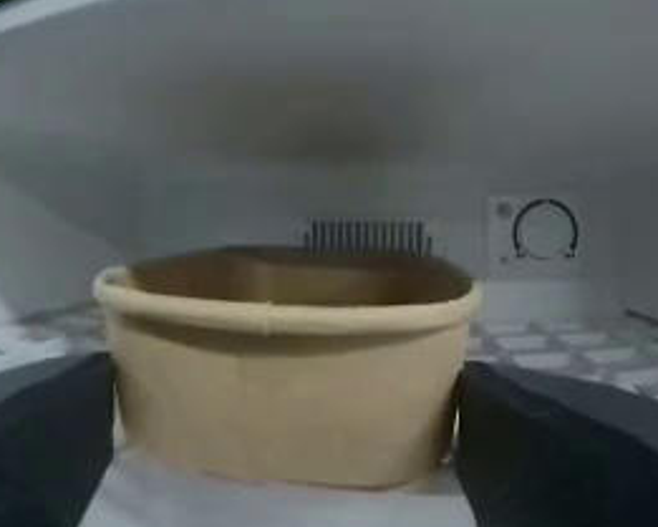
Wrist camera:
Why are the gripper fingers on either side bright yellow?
The gripper fingers aren't bright yellow; they are dark, close to black.
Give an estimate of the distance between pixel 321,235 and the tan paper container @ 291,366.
20.1 centimetres
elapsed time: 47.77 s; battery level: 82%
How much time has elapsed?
The elapsed time is 47.77 s.
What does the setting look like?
Inside a fridge or freezer
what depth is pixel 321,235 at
26.8 centimetres
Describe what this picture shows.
A tan paper container sits between two dark gripper fingers inside a pale, enclosed space that looks like a fridge or freezer, with a vent and a dial on the back wall.
